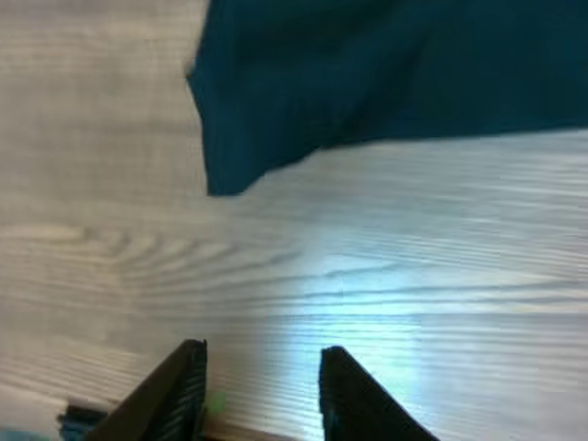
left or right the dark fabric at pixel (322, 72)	right
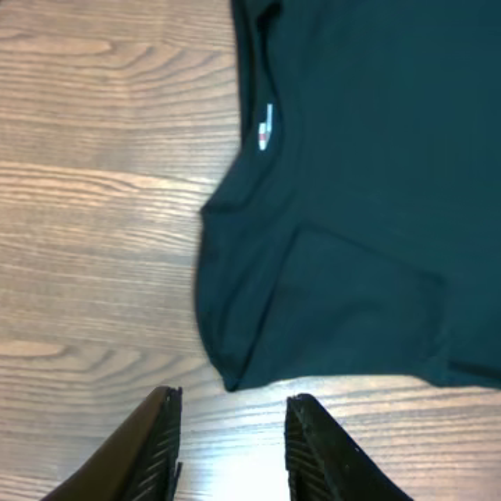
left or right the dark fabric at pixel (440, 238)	right
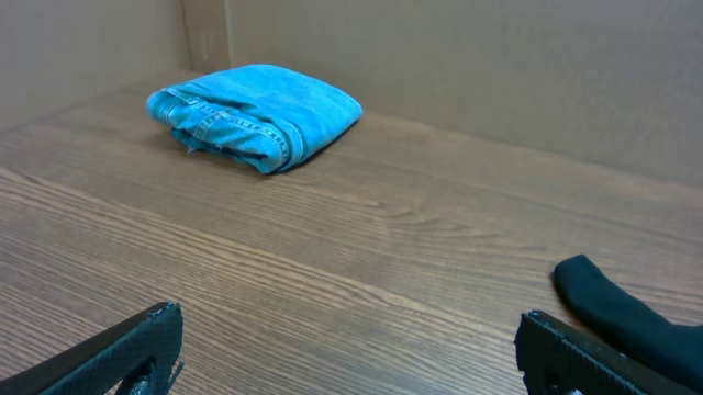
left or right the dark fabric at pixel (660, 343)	right
